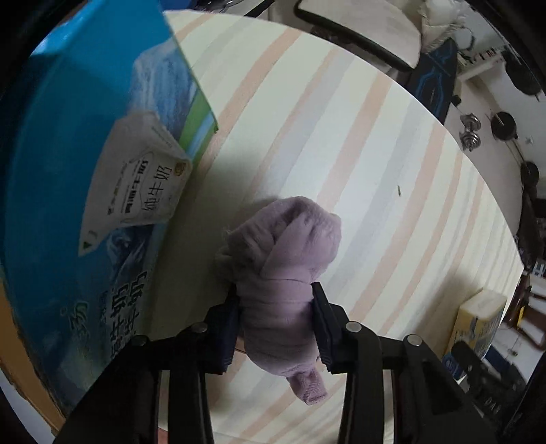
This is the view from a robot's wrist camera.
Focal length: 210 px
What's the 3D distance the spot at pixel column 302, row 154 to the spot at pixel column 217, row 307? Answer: roughly 9.7 cm
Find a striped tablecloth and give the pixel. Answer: column 375, row 171
